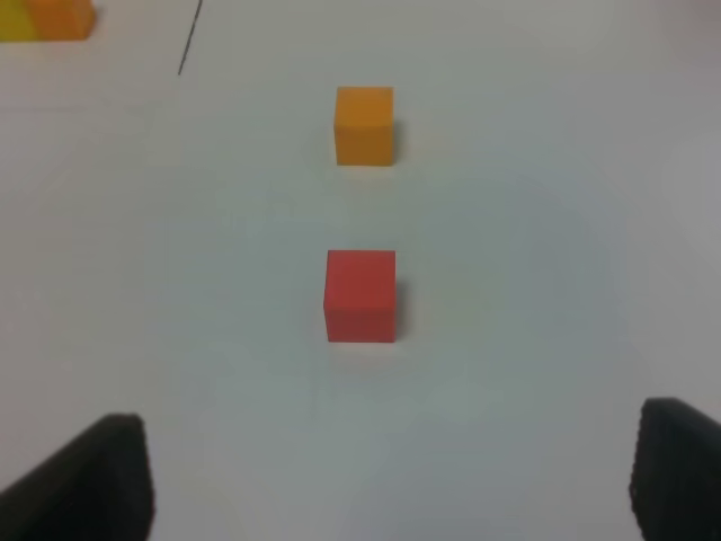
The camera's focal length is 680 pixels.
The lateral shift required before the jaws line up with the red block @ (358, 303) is 0.3 centimeters left.
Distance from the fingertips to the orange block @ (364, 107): 39.4 centimeters.
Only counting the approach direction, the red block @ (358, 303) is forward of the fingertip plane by 25.1 centimeters.
